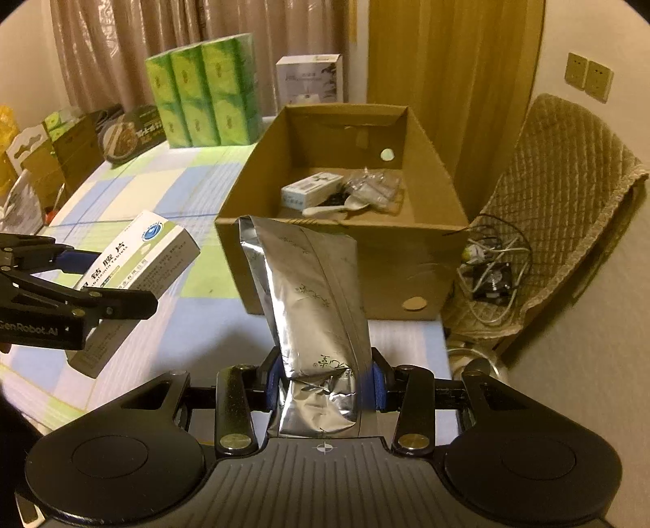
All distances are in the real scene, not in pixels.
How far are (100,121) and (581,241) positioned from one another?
6.606 feet

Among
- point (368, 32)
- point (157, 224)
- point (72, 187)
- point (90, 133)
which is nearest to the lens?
point (157, 224)

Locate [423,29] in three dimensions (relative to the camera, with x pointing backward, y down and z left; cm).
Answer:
(-53.7, -63.4, -24.9)

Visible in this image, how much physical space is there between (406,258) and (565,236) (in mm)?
530

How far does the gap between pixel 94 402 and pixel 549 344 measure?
975mm

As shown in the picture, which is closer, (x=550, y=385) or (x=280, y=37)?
(x=550, y=385)

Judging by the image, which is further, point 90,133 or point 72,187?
point 90,133

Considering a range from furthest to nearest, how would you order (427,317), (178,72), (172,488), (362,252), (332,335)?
1. (178,72)
2. (427,317)
3. (362,252)
4. (332,335)
5. (172,488)

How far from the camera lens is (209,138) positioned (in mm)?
630

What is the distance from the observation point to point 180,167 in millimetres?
590

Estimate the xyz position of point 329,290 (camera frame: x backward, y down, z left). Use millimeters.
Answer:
(-118, 3, -2)

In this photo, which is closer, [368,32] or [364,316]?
[364,316]

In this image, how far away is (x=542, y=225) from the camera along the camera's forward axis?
0.590m

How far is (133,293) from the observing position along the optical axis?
157 mm

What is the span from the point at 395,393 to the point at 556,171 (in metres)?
0.741

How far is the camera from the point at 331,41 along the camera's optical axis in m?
1.152

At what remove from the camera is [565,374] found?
577 mm

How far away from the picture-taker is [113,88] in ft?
4.001

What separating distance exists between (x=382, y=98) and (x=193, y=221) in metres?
0.598

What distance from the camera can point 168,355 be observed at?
30.2 cm

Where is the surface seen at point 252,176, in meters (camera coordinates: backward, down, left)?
(-0.326, -0.120, 0.081)

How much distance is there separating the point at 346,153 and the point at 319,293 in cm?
46.2

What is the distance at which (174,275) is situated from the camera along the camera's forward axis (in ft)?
0.623
